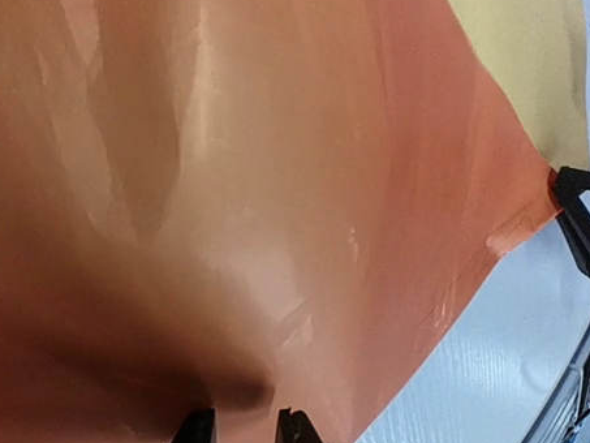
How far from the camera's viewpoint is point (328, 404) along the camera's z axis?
143mm

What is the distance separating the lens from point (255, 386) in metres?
0.121

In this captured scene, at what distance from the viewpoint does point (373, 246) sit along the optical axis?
0.146 m

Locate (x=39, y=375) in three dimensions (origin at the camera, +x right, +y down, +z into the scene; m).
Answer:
(-0.054, 0.034, 0.081)

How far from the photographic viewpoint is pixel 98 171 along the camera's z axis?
0.279 feet

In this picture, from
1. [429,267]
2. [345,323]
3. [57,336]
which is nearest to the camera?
[57,336]

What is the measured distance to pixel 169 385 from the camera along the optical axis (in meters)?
0.102

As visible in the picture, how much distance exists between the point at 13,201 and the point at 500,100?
0.202m

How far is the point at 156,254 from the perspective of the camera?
0.096 metres

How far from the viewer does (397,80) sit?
14.4cm

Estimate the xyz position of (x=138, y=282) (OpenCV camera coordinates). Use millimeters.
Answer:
(-35, 14, 94)

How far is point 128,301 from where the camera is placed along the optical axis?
9.3 centimetres

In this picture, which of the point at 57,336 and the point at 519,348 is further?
the point at 519,348

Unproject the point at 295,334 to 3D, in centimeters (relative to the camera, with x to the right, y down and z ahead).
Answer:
(0.0, 3.3, 12.8)

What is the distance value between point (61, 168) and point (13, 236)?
0.67 inches

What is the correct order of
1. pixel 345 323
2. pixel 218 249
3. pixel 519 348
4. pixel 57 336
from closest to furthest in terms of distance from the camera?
pixel 57 336, pixel 218 249, pixel 345 323, pixel 519 348

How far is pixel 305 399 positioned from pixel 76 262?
0.086m

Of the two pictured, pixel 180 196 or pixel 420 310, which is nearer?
pixel 180 196

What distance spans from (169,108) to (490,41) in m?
0.163

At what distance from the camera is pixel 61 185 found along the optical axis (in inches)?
3.15

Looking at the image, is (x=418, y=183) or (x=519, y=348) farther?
(x=519, y=348)

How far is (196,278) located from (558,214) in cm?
23.5
